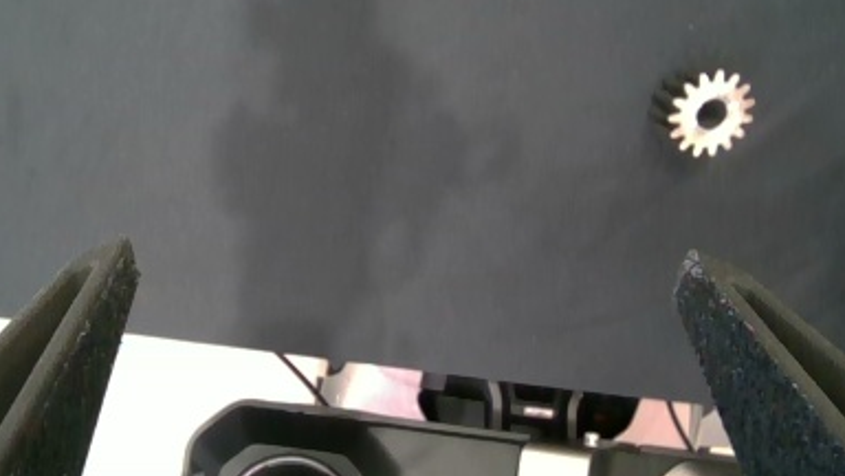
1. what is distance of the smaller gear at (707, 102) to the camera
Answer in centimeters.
36
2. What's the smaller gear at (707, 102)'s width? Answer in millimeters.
41
